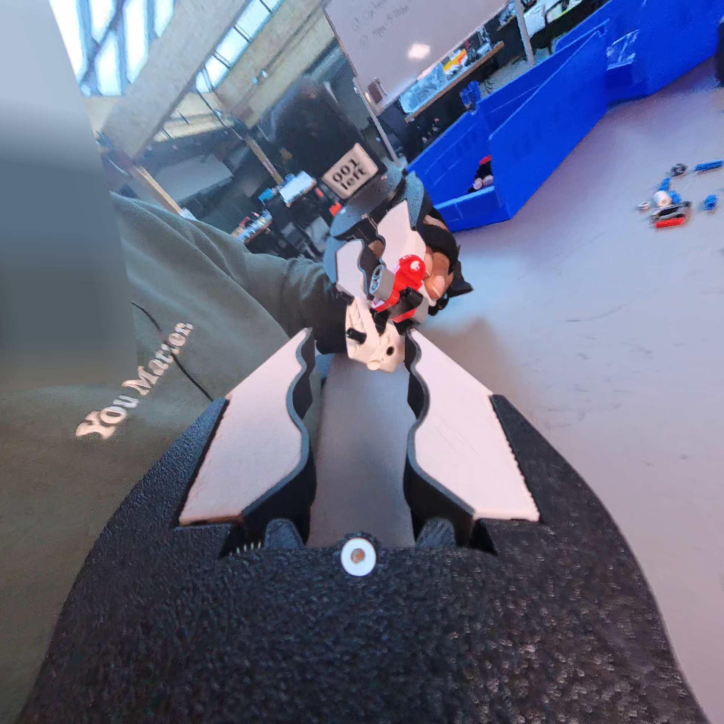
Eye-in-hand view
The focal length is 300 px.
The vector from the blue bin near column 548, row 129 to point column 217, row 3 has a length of 544.7 centimeters.
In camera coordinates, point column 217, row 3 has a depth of 359.7 centimeters.
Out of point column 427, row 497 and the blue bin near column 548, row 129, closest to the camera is point column 427, row 497.
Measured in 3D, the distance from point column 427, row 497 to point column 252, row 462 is 4.2 centimeters.
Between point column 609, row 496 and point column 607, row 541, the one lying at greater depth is point column 609, row 496.
